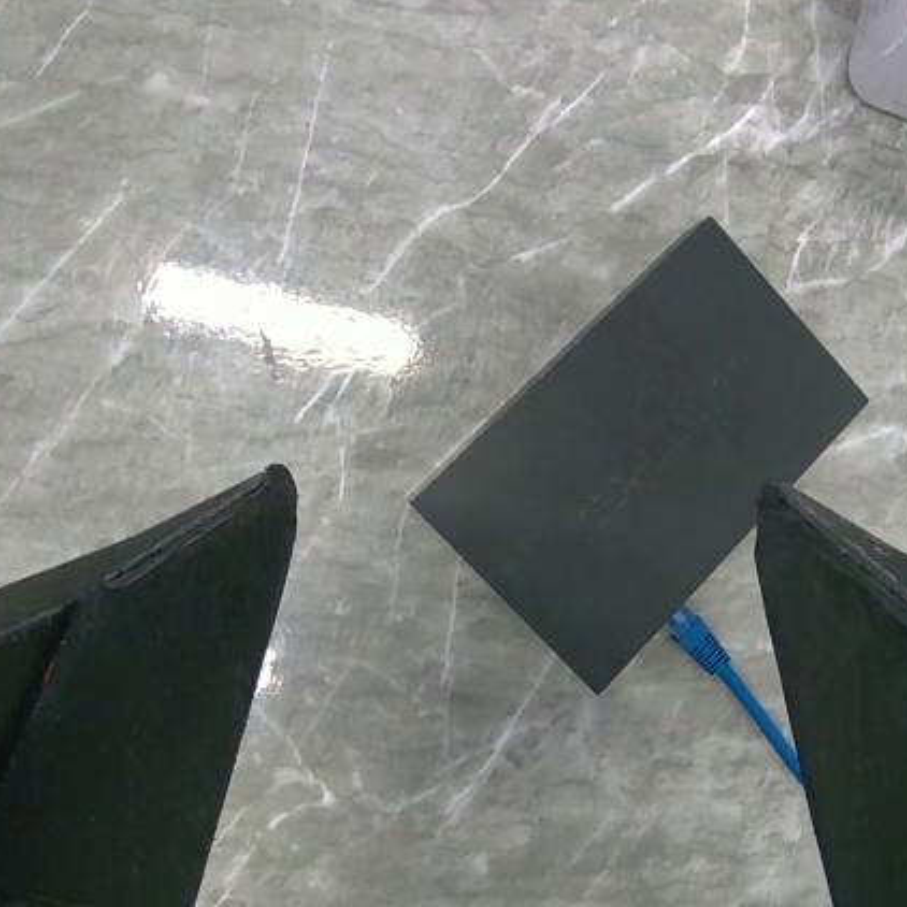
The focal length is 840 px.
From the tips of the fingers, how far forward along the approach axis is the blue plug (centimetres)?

In the pointing direction, the distance still to close between the jaws and the blue plug is 5.5 centimeters.

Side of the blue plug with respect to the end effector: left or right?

In the photo, the blue plug is found to the right of the gripper.

